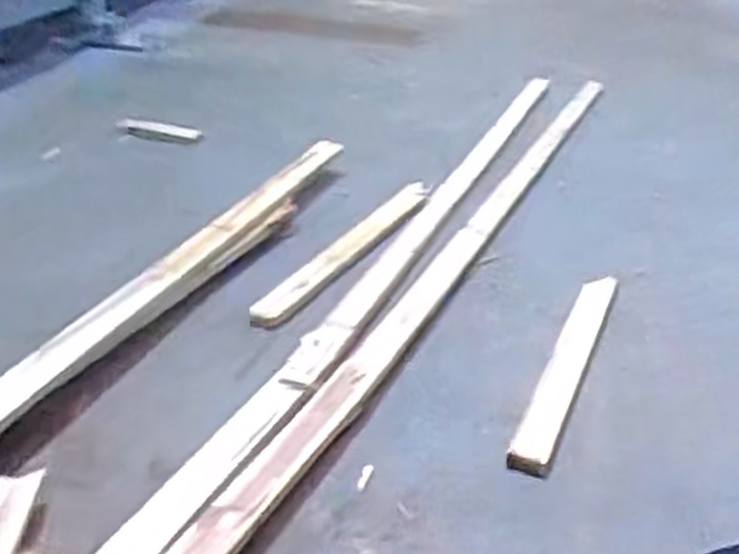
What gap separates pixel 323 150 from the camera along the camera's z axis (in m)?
1.50

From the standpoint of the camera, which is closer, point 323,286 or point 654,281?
point 323,286

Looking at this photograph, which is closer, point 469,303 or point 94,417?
point 94,417

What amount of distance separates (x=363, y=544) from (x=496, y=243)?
2.217 ft

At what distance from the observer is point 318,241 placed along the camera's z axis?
1.30 metres

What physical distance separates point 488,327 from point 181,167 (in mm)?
727

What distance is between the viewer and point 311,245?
1.28m

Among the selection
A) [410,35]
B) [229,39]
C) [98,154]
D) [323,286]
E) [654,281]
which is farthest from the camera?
[410,35]

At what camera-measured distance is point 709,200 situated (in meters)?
1.53

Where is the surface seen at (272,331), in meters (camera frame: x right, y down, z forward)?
(-0.113, 0.064, 1.054)

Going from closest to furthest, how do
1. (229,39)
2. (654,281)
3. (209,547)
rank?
1. (209,547)
2. (654,281)
3. (229,39)

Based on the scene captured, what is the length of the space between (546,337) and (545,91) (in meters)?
1.20

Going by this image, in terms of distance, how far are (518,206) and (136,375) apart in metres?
0.72

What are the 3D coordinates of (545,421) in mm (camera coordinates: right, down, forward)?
(178, 146, 886)

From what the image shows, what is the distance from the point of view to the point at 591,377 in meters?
0.98

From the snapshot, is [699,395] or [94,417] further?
[699,395]

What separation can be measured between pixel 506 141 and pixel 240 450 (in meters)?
1.24

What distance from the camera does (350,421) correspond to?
0.87 m

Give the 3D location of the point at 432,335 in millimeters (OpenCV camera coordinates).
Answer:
(74, 68, 1041)

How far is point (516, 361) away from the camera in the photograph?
1.04 metres

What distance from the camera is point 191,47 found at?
2146 millimetres

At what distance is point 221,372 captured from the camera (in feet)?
3.20

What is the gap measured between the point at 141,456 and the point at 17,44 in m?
1.60
